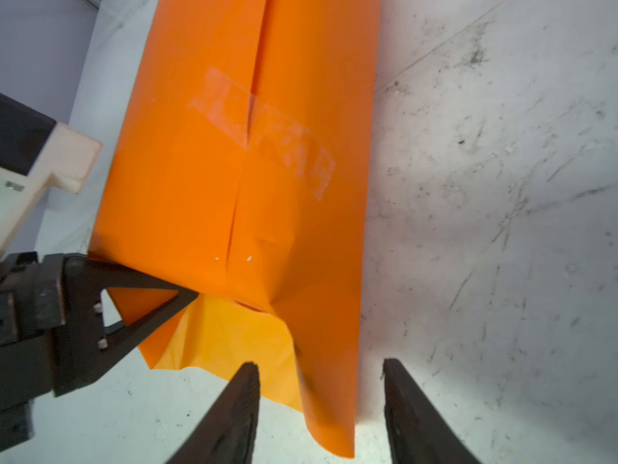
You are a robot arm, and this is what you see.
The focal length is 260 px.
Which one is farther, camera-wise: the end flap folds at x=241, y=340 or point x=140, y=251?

The end flap folds at x=241, y=340

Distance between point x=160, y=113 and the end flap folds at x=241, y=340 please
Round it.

14 cm

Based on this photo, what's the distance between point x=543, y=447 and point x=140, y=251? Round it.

20 cm

